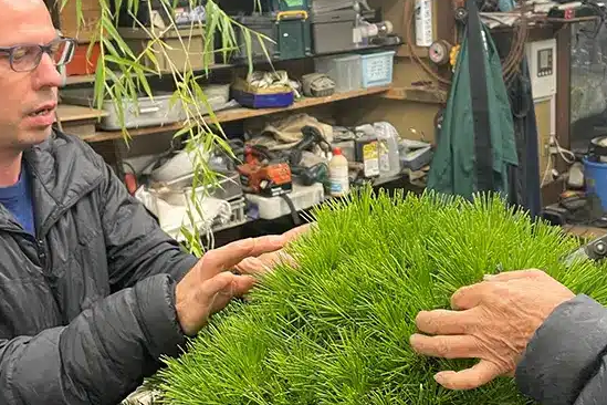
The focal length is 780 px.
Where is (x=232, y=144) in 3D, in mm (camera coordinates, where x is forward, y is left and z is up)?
(3659, 324, 271)

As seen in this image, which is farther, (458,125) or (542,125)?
(542,125)

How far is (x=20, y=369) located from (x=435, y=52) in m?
3.13

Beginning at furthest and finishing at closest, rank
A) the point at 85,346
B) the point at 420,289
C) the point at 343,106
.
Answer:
the point at 343,106
the point at 85,346
the point at 420,289

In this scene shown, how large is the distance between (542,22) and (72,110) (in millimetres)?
2657

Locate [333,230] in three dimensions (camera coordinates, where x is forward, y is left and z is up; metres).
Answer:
(1.05, -0.04, -0.04)

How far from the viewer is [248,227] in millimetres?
3706

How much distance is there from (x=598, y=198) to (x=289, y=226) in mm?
2241

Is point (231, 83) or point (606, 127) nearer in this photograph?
point (231, 83)

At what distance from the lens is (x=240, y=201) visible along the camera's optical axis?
3372 millimetres

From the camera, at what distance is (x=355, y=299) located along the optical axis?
92 cm

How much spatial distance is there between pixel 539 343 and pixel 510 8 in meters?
3.65

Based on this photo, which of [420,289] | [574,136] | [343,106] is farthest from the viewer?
[574,136]

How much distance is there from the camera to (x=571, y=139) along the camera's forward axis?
586 centimetres

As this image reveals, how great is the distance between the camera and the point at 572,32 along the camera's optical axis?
5.41 meters

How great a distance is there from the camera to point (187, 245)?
1.75 m

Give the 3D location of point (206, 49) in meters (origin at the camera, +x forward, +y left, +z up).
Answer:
(1.52, 0.19, 0.30)

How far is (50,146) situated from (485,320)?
1113 millimetres

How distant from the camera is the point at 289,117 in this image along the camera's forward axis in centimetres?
387

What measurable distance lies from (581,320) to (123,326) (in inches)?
25.1

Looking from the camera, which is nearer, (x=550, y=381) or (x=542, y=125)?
(x=550, y=381)

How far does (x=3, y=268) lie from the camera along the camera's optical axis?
139cm

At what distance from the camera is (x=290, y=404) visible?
856 mm
